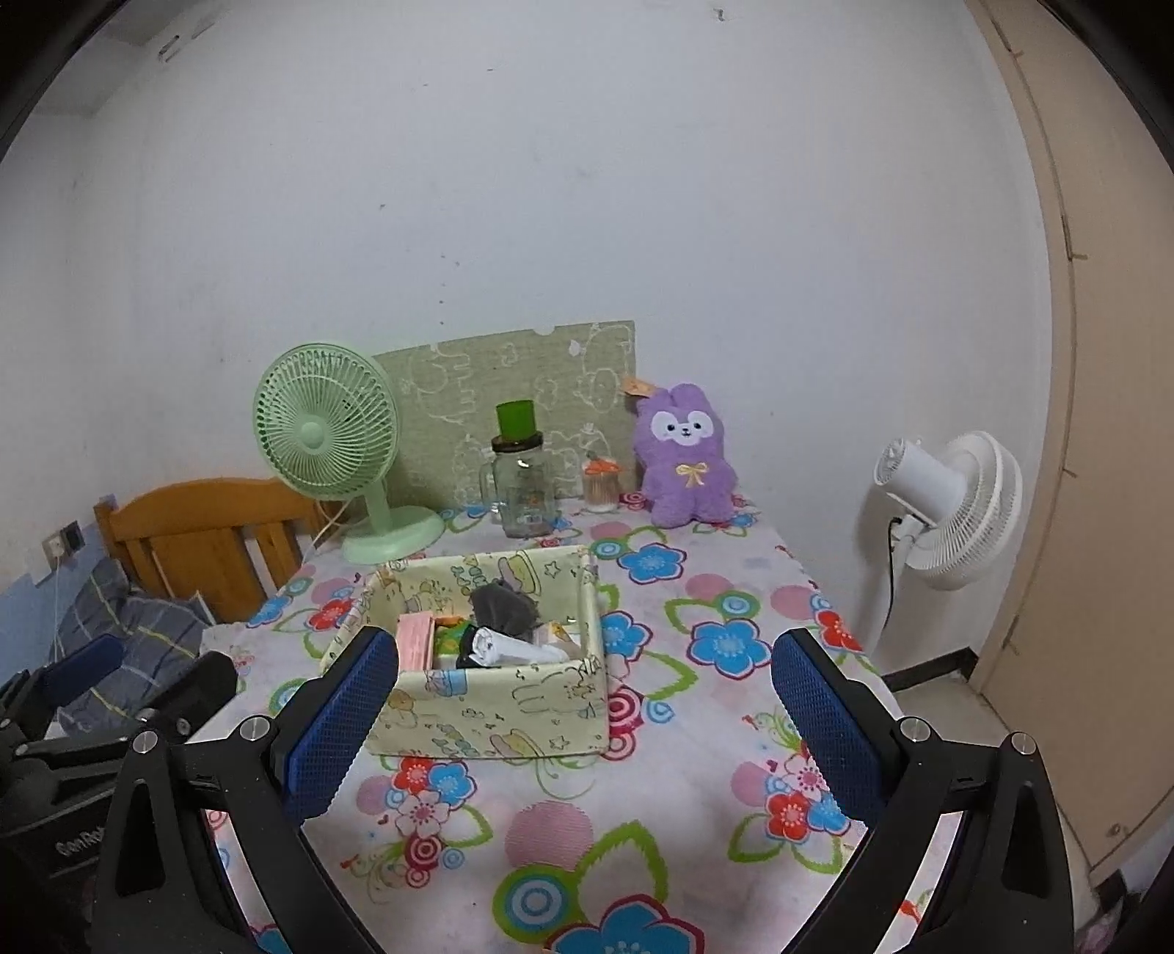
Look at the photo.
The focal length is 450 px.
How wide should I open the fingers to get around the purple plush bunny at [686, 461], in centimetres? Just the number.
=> 12.2
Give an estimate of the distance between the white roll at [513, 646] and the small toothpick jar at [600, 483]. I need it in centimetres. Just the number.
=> 42.7
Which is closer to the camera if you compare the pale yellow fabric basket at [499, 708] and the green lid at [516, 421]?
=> pale yellow fabric basket
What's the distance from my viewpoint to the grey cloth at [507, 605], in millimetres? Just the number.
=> 367
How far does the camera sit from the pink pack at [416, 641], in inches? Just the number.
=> 13.0
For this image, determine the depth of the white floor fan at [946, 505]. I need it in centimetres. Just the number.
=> 56.6
